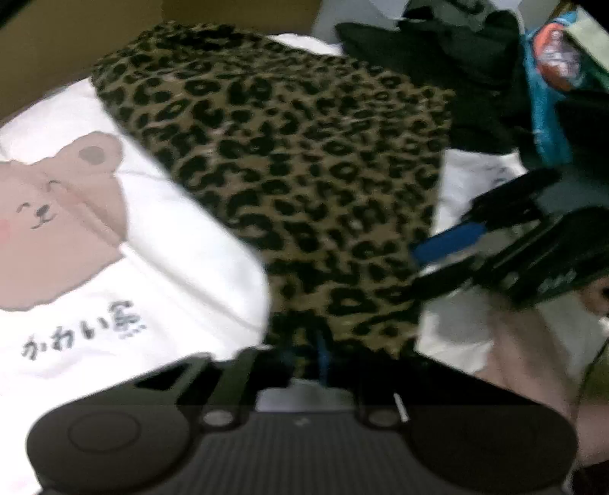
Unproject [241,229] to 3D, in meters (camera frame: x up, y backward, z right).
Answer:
(0.024, -0.179, -0.038)

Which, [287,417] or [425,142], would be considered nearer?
[287,417]

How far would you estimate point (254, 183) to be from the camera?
0.18 meters

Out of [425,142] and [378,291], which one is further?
[425,142]

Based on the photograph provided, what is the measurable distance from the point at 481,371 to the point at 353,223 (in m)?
0.16

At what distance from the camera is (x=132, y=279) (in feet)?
0.52

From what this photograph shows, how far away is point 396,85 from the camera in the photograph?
0.28m

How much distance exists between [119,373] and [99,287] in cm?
5.8

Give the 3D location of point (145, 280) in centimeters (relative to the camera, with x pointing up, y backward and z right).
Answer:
(-1.0, -16.2, -9.9)

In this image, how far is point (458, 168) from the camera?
0.28 metres

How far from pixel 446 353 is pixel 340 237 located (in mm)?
118

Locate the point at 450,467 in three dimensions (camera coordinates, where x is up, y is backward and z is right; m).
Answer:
(-0.039, -0.038, 0.029)

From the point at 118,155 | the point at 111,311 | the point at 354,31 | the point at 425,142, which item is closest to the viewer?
the point at 111,311

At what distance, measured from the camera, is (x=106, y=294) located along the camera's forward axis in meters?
0.15

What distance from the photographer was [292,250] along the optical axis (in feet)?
0.58

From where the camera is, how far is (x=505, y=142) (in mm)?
326

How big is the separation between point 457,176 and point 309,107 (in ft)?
0.58

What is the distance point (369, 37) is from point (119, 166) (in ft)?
1.37

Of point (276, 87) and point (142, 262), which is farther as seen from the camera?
point (276, 87)

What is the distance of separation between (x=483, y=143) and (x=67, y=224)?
476 mm

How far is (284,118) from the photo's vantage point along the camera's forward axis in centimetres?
22.5

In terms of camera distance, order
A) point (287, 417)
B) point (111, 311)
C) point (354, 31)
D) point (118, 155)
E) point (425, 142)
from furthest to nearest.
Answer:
point (354, 31) → point (425, 142) → point (118, 155) → point (111, 311) → point (287, 417)

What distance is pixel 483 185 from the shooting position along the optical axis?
0.28m
